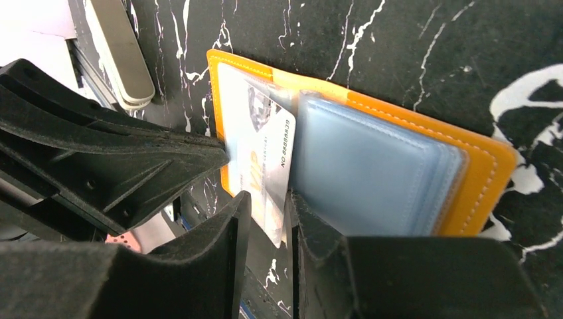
Question: Should the hand be moved left or right to match up with the card holder at pixel x=374, y=172?
A. left
B. right
Answer: B

Question: Where is the orange cover at pixel x=491, y=166 left-right relative to the gripper fingers, and how far?
A. left: 2.7 inches
B. right: 2.7 inches
Answer: B

